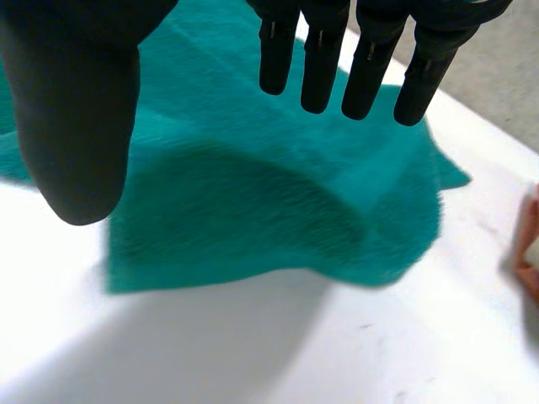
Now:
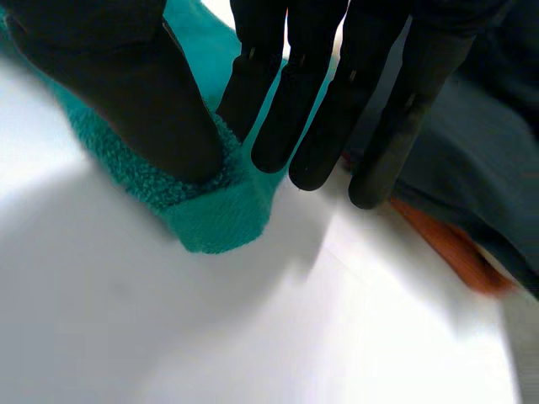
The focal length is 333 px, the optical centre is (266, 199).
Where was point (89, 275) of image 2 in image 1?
out of view
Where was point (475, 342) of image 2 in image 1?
out of view
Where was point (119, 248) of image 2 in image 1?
out of view
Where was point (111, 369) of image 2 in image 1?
out of view
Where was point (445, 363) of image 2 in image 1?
out of view
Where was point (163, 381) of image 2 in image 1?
out of view
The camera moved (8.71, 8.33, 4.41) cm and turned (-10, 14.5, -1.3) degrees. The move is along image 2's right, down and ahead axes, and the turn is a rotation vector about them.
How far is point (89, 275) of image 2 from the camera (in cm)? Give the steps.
In image 1: out of view, so can't triangulate
Depth by eye ≈ 10.7 cm
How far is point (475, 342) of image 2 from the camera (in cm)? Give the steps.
In image 1: out of view, so can't triangulate
Depth by eye ≈ 21.4 cm
